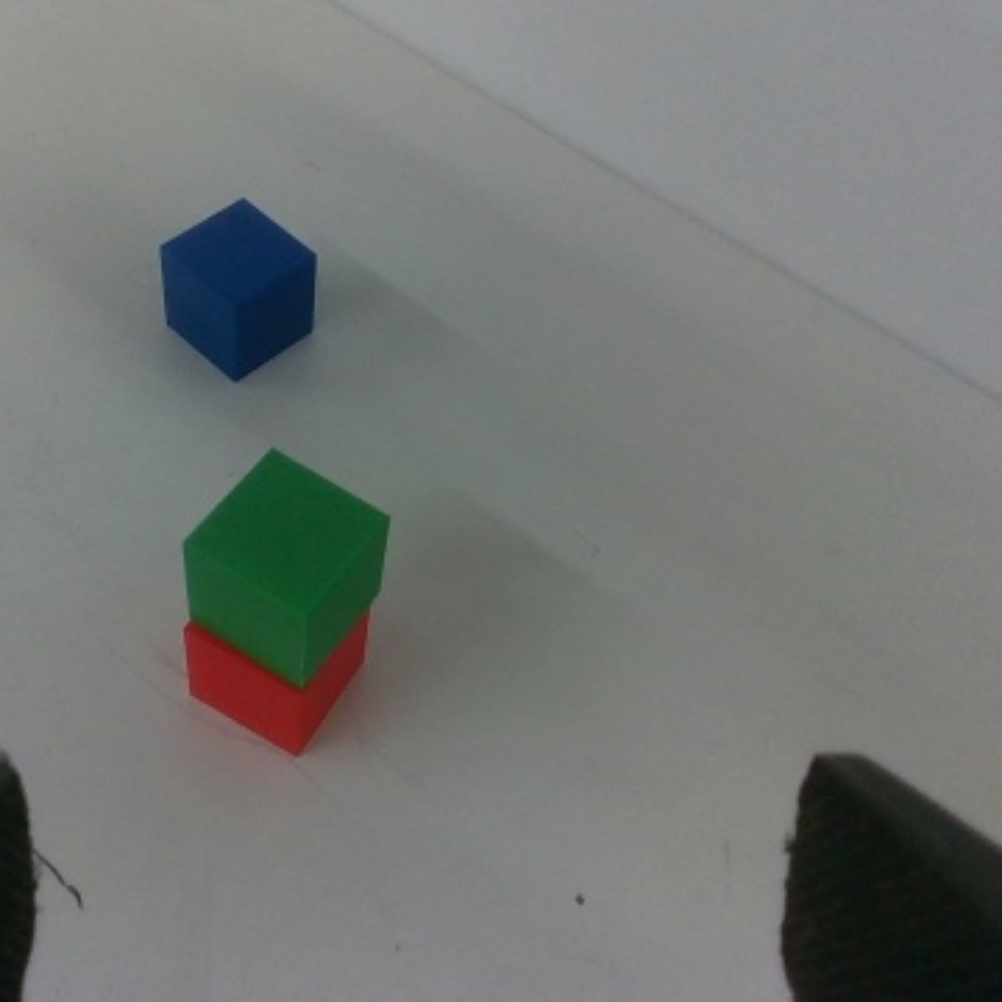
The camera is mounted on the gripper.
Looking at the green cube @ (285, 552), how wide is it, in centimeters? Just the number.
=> 6
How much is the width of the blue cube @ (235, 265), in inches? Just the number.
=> 3
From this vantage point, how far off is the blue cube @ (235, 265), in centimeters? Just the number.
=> 55
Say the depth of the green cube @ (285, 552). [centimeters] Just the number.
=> 41
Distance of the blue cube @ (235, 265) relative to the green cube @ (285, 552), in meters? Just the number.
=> 0.19
